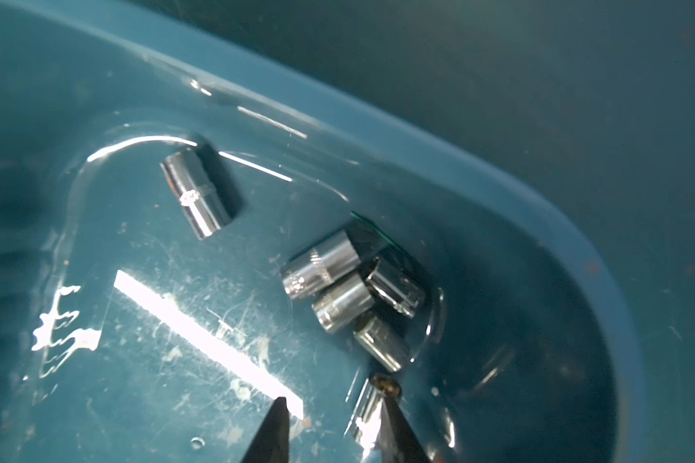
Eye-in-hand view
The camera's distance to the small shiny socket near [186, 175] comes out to 10.1 cm.
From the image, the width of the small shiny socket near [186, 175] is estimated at 1.1 cm.
